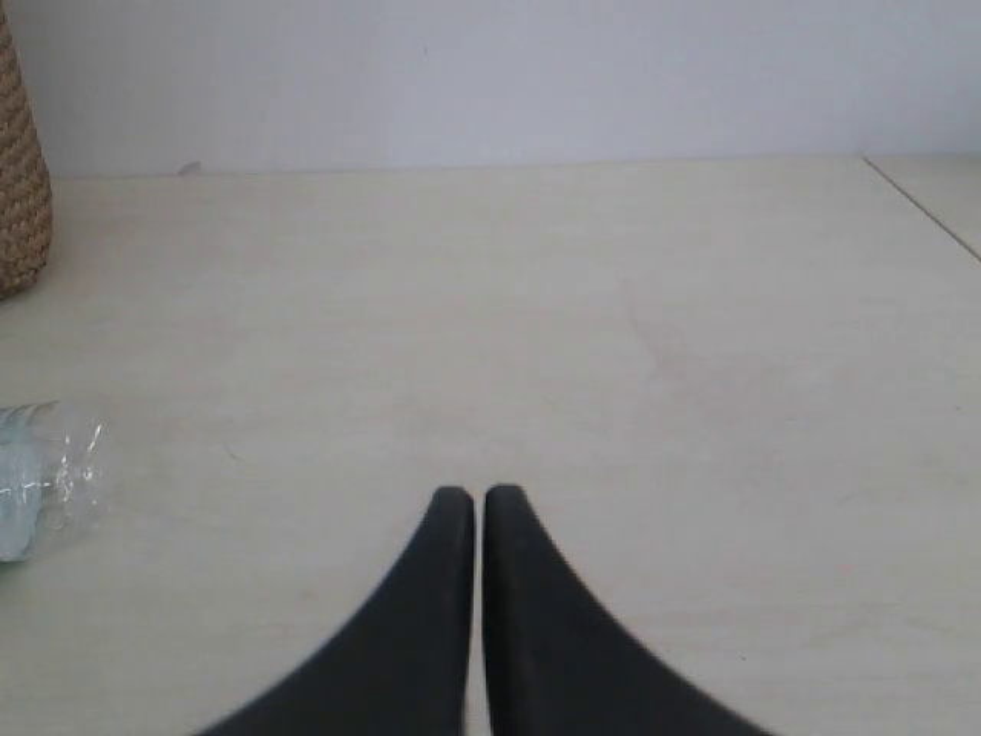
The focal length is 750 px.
The Euclidean distance from the gripper fingertips to the bottle is 344 millimetres.
